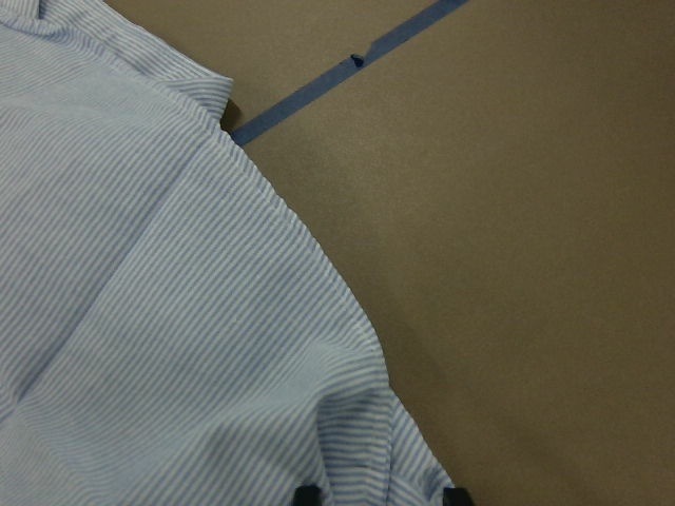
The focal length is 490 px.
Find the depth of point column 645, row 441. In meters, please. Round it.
About 0.15 m.
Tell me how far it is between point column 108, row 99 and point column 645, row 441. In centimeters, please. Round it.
About 24 cm.
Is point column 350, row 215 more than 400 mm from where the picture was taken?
No.
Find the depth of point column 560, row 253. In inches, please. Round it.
About 7 in.
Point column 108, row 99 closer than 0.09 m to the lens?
No.
